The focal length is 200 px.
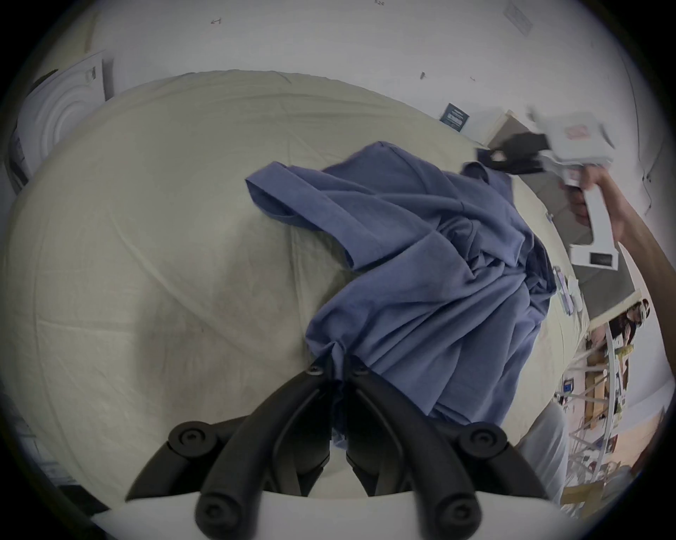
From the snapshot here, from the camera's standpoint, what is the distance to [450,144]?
0.43 m

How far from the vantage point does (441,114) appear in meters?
0.80

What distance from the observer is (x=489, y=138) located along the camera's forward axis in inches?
32.99

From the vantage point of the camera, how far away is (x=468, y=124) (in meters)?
0.83

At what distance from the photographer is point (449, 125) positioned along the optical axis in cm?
85.4
